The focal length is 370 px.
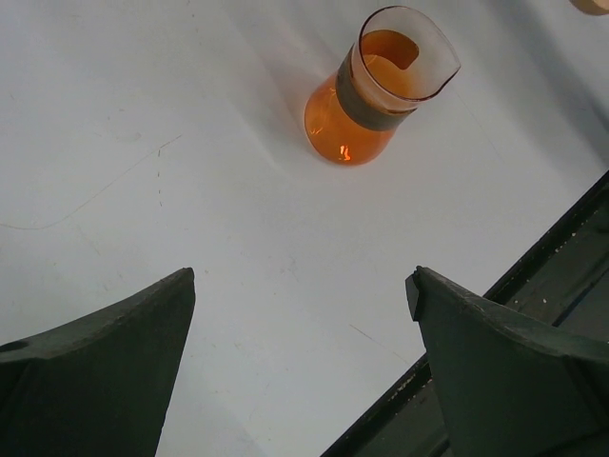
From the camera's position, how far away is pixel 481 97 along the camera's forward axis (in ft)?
1.409

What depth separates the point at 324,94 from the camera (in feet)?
1.081

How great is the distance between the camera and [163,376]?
116mm

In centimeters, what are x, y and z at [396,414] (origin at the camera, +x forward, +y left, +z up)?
(35.5, -8.5, -17.6)

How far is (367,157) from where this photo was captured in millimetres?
366

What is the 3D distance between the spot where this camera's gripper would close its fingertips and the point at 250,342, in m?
0.207

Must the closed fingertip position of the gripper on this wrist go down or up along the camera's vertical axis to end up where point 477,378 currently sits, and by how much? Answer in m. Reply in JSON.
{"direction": "down", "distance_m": 0.020}

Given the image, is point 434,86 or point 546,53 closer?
point 434,86

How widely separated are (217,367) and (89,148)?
22.1 centimetres

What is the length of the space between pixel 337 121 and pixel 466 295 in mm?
242

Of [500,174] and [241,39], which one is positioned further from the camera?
[500,174]

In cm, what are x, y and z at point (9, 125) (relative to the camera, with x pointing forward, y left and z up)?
(30.8, 24.9, 8.9)

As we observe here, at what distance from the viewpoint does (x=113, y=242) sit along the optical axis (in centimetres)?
31.6

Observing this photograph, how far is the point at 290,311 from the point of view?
0.345 metres

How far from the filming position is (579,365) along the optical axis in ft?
0.193

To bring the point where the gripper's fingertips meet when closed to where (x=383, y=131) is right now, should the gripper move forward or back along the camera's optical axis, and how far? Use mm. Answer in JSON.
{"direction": "forward", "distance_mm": 167}

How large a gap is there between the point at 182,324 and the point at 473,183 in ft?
1.218

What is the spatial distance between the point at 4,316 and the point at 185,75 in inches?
10.00

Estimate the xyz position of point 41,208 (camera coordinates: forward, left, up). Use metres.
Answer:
(0.306, 0.221, 0.019)

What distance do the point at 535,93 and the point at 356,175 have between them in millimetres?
264

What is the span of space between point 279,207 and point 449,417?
0.868 feet

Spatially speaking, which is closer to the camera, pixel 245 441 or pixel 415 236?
pixel 245 441

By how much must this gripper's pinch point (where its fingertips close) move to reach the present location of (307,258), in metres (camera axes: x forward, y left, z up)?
(0.206, -0.002, -0.008)

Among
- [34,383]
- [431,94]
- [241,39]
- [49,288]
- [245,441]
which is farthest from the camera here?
[241,39]

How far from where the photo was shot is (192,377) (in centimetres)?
31.8

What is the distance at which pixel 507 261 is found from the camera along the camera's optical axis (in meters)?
0.410

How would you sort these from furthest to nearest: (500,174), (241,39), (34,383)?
(500,174), (241,39), (34,383)
